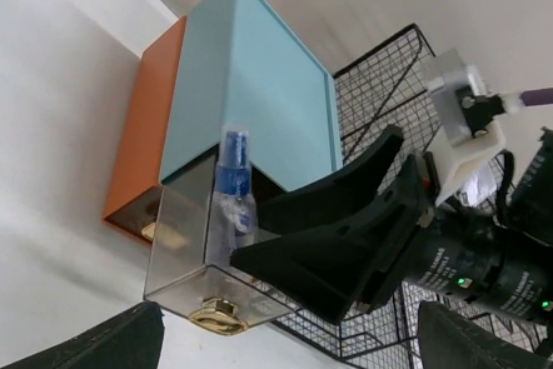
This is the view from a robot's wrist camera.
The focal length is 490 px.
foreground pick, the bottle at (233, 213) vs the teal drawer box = bottle
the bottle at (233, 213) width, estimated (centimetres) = 2.8
